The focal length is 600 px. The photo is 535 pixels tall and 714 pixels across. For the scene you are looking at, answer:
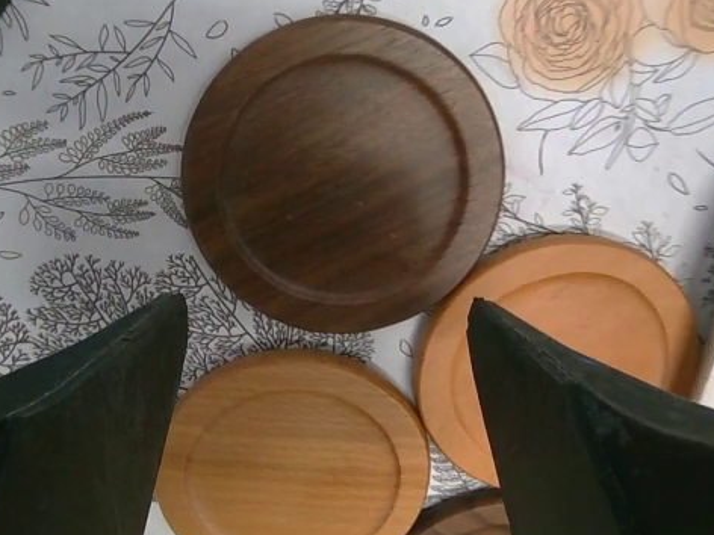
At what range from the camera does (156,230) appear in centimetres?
16.9

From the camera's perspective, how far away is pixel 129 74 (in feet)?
0.506

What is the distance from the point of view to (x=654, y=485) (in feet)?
0.221

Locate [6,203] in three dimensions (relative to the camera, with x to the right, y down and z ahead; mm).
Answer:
(-99, -18, 163)

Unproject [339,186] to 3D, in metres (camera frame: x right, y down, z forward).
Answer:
(-0.005, -0.023, 0.165)

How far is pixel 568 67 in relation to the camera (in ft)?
0.539

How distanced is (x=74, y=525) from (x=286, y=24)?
120 millimetres

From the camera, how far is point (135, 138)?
160 millimetres

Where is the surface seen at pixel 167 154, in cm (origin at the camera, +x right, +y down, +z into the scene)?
(-5.3, -3.1, 16.2)

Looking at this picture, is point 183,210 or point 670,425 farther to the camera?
point 183,210

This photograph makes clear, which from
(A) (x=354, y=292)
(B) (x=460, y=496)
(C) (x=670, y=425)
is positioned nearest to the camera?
(C) (x=670, y=425)

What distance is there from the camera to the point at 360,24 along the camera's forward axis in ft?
0.491

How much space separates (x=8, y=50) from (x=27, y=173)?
3.3cm

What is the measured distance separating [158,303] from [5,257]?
0.215 ft

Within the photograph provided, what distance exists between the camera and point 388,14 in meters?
0.155

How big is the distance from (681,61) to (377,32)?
0.087 m

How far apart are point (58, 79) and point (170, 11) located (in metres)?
0.036

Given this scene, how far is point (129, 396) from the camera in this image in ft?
0.359

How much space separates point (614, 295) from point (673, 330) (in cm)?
2.3

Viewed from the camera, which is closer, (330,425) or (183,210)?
(183,210)

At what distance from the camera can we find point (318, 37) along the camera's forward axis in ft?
0.492

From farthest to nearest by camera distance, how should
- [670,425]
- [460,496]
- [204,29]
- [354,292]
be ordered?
[460,496] > [354,292] > [204,29] > [670,425]
